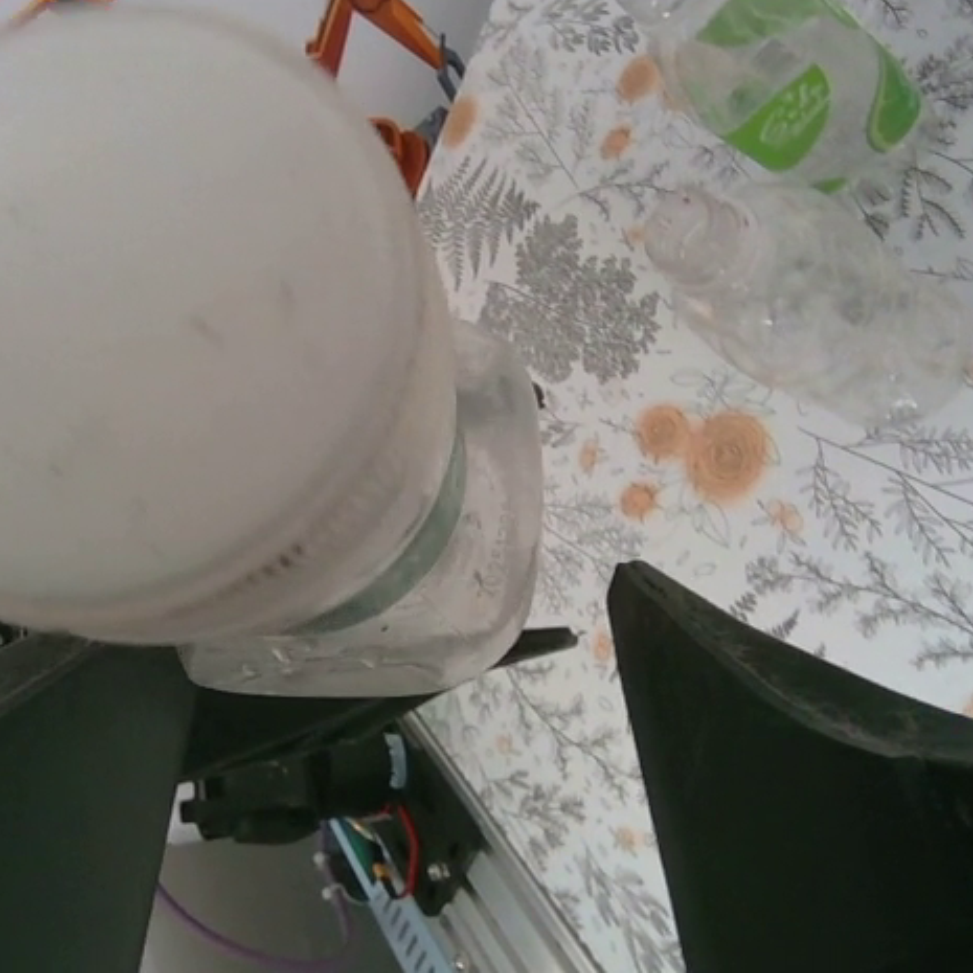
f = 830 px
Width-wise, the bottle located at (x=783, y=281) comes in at 3 inches.
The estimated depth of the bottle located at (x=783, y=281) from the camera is 10 inches.
